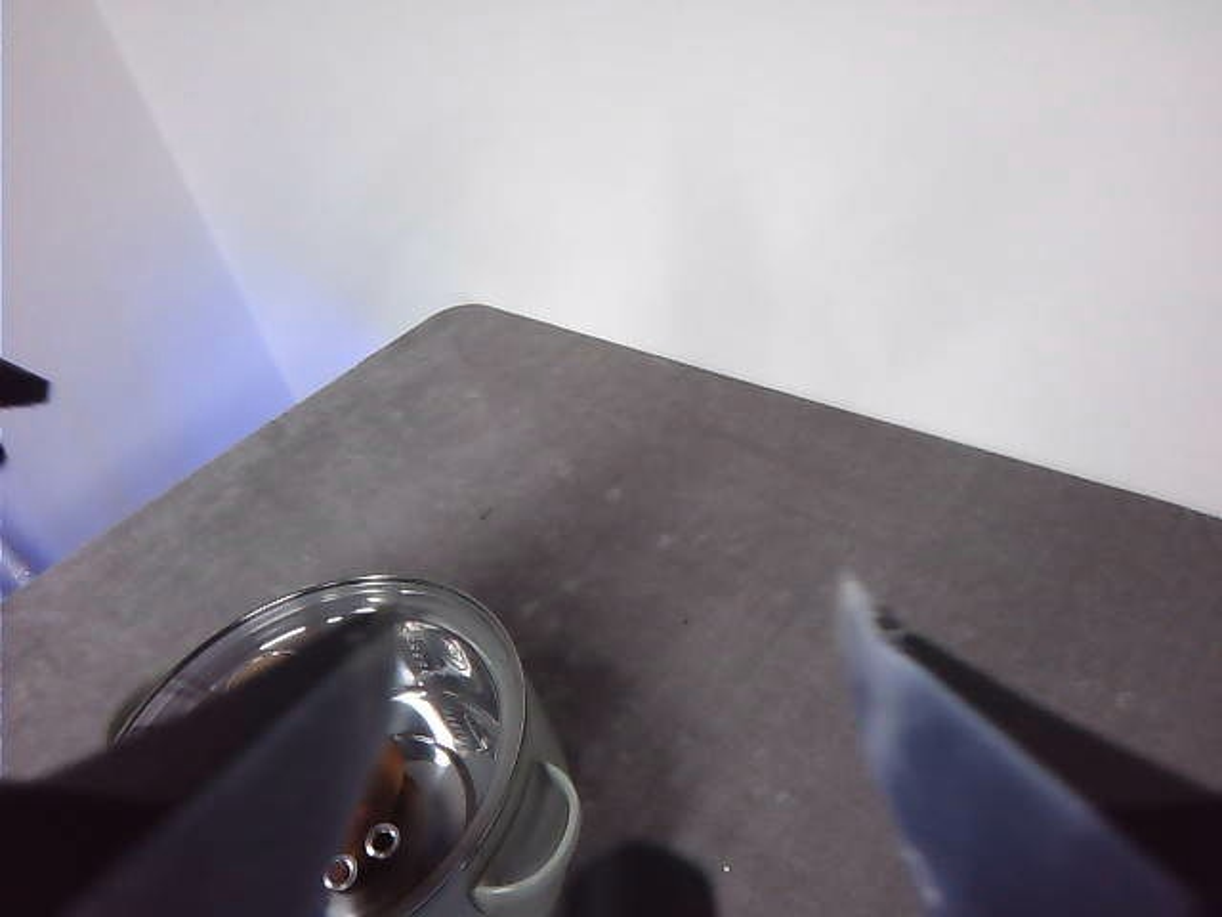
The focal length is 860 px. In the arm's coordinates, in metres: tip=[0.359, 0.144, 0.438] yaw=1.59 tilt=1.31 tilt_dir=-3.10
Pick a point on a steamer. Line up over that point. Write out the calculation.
Steamer: pixel (449, 669)
Where the gripper would land: below the picture
Gap right in the picture ≈ -0.141 m
Gap up in the picture ≈ 0.268 m
Picture right, in the arm's axes = (cos(yaw), sin(yaw)) = (cos(1.59), sin(1.59)) = (-0.019, 1.000)
Picture up, in the arm's axes = (-sin(yaw), cos(yaw)) = (-1.000, -0.019)
Move = gap right × picture right + gap up × picture up = -0.141 × (-0.019, 1.000) + 0.268 × (-1.000, -0.019) = (-0.265, -0.146) m
Goal = tip + move = (0.359, 0.144) + (-0.265, -0.146) = (0.094, -0.002) m
Length of the move = √((-0.265)² + (-0.146)²) = 0.303 m
Lined up before moving (within 0.02 m)? 0.303 ≥ 0.02, so no
